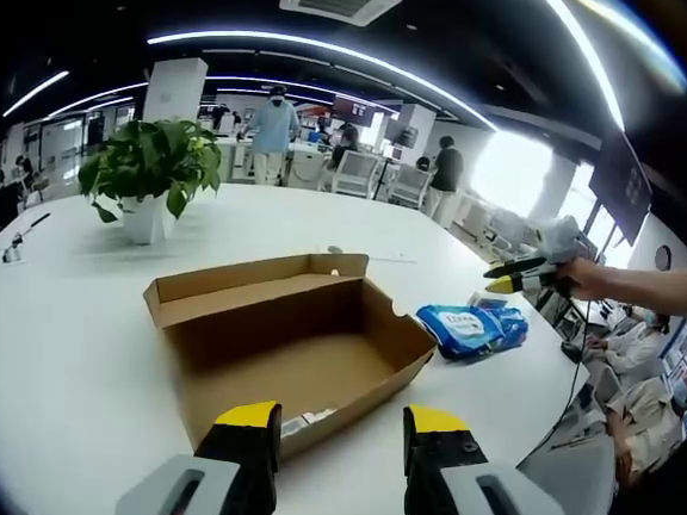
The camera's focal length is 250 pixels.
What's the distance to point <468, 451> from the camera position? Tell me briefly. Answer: The depth of point <468, 451> is 6 centimeters.
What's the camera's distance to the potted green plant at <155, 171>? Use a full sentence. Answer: Relative to the camera, the potted green plant at <155, 171> sits at a depth of 36 centimeters.
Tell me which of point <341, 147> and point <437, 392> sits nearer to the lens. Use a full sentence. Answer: Of point <341, 147> and point <437, 392>, the shallower in depth is point <437, 392>.
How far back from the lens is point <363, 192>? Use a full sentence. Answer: From the viewpoint of this photo, point <363, 192> is 289 centimeters away.
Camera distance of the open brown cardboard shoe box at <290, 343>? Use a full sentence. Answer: The camera's distance to the open brown cardboard shoe box at <290, 343> comes out to 34 centimeters.
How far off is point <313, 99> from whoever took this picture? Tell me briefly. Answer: From the lens, point <313, 99> is about 537 centimeters away.
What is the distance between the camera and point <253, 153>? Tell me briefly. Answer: The camera's distance to point <253, 153> comes out to 252 centimeters.
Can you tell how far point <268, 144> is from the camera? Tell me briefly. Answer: The depth at point <268, 144> is 244 centimeters.
